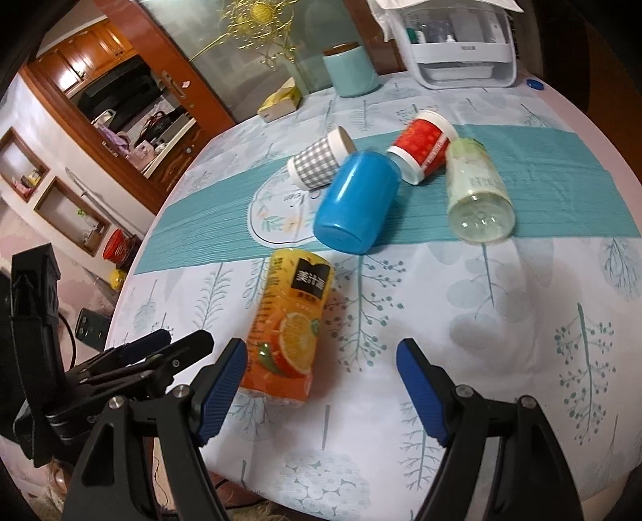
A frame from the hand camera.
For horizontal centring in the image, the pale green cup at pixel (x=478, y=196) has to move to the left.
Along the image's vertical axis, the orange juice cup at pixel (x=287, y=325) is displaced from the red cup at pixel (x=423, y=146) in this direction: down.
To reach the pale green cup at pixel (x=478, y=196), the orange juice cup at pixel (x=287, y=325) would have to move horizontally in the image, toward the right.
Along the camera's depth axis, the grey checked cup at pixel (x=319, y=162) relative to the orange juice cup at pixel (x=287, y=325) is farther.
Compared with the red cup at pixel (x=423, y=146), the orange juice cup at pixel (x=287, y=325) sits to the left in the photo.
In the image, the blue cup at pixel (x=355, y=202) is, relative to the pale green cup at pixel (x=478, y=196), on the left.
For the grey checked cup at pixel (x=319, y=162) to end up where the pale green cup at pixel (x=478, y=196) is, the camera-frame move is 129 mm right, 76 mm down and 119 mm back.
